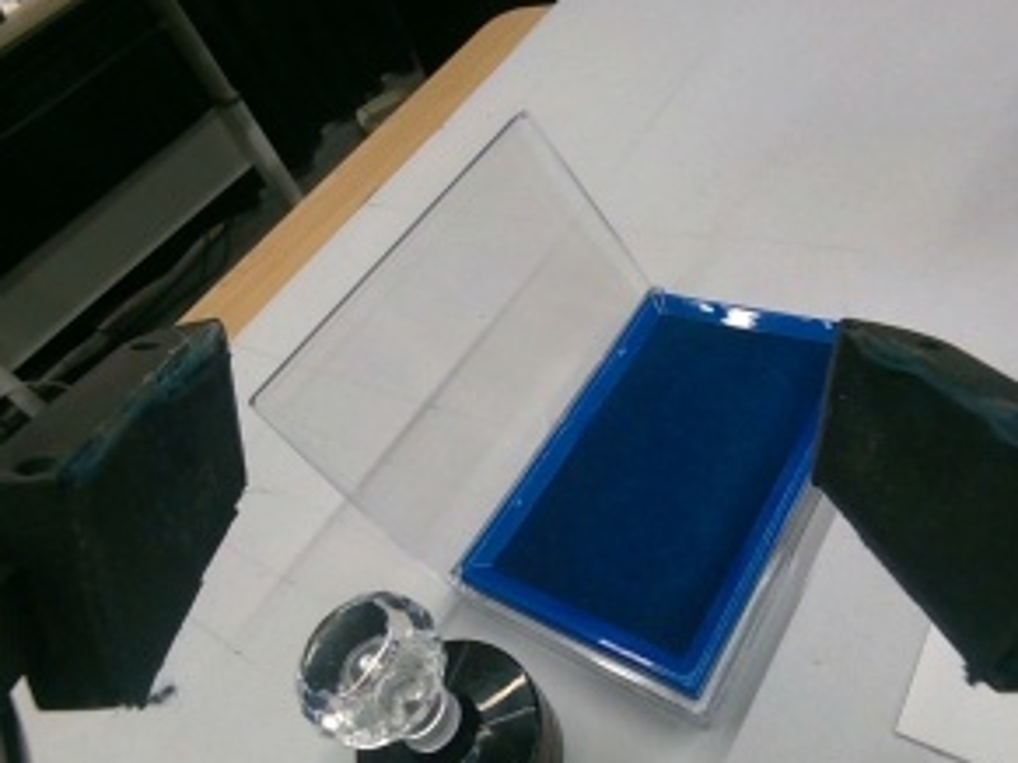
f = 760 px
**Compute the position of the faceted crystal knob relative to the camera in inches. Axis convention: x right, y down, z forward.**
-1.0, 2.3, 6.2

